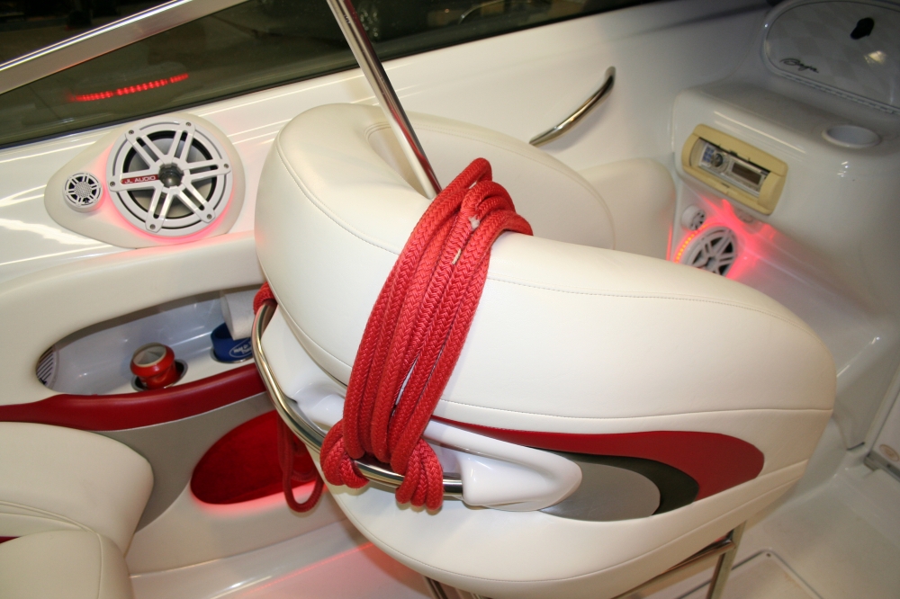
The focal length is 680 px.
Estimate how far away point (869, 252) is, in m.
1.095
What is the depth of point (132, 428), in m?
0.951
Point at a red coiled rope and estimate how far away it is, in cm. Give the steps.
Location: (420, 336)
Endpoints: (358, 487), (482, 158)
Size in the image = √((482 − 358)² + (487 − 158)²) = 352 px
Real size ≈ 29.2 cm
Distance from the camera = focal length × real size / size in the image = 680 × 29.2 / 352 = 56.4 cm
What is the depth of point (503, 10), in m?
1.261
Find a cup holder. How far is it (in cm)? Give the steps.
Location: (850, 136)
Endpoints: (822, 133), (880, 139)
Size in the image = √((880 − 822)² + (139 − 133)²) = 58 px
Real size ≈ 9.6 cm
Distance from the camera = focal length × real size / size in the image = 680 × 9.6 / 58 = 112.6 cm
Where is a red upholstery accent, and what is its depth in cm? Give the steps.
Location: (658, 446)
Endpoints: (434, 416), (760, 465)
Size in the image = √((760 − 434)² + (465 − 416)²) = 330 px
Real size ≈ 32.0 cm
Distance from the camera = focal length × real size / size in the image = 680 × 32.0 / 330 = 65.9 cm
